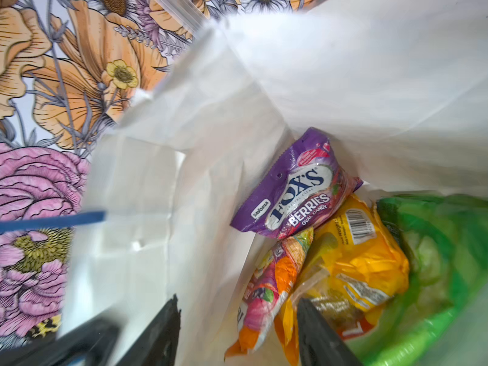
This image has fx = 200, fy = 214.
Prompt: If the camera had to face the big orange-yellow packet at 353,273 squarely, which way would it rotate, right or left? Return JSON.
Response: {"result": "right"}

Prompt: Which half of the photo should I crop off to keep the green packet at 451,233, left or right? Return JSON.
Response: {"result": "left"}

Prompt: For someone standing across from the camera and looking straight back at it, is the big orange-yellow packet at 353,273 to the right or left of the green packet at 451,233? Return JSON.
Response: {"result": "right"}

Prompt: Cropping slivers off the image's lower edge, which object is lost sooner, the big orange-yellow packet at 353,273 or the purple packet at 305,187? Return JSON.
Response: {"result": "the big orange-yellow packet"}

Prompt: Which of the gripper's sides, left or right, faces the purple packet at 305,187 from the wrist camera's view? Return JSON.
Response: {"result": "right"}

